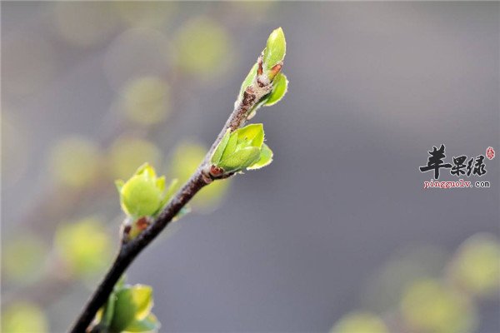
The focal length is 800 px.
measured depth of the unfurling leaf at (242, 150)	5 inches
